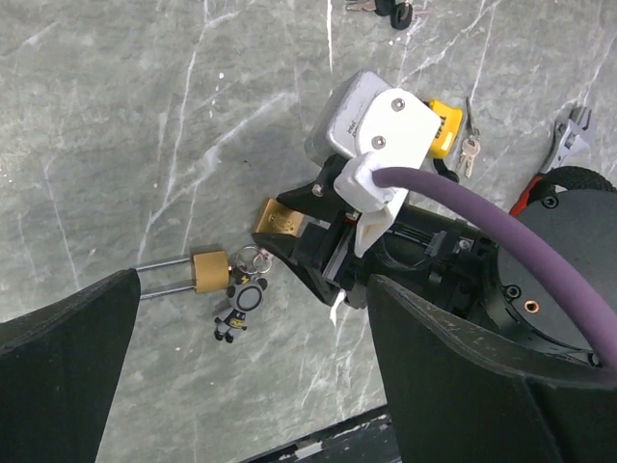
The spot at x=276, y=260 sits 0.351m from the camera.
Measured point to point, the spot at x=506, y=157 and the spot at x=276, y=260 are 0.322m apart.
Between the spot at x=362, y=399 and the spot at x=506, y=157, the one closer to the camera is the spot at x=362, y=399.
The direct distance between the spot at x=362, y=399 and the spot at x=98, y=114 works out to 0.356m.
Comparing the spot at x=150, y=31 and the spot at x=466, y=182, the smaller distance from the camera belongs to the spot at x=150, y=31.
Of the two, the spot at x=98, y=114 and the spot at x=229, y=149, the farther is the spot at x=229, y=149.
